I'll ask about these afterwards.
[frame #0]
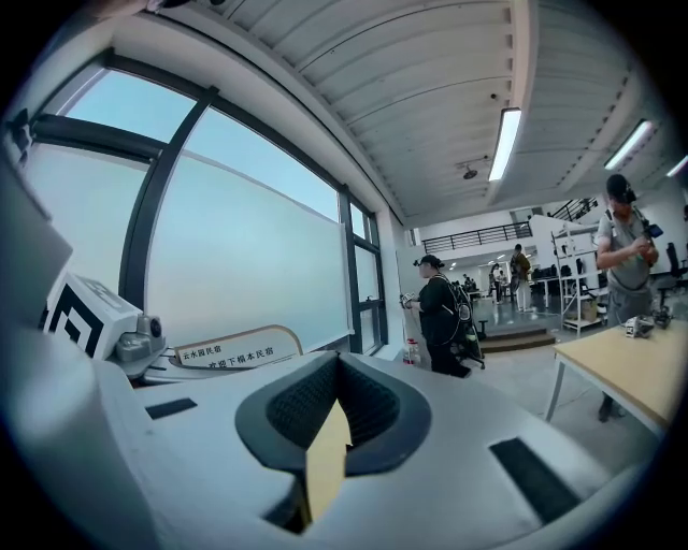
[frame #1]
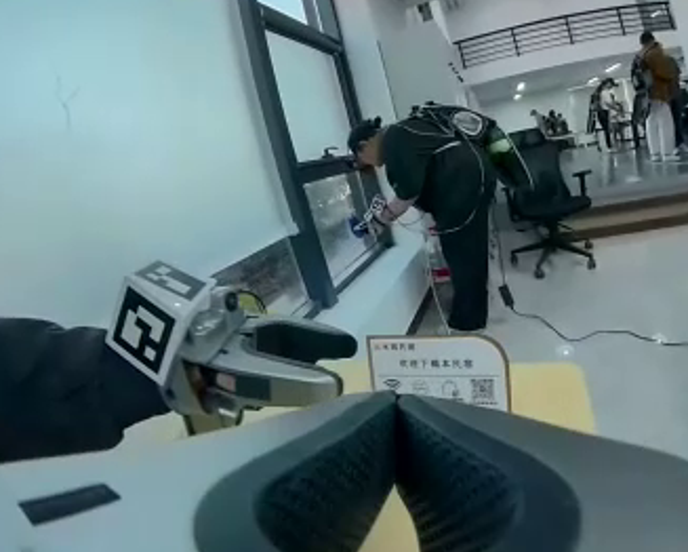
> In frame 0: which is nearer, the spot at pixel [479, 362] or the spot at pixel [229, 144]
The spot at pixel [229, 144]
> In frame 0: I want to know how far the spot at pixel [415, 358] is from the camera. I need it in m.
1.98 m
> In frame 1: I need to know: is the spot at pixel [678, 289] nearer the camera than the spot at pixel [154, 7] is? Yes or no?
No
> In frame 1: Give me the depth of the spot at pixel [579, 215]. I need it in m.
2.25 m
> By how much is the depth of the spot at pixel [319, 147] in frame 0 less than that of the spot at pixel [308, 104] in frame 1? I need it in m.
0.34 m
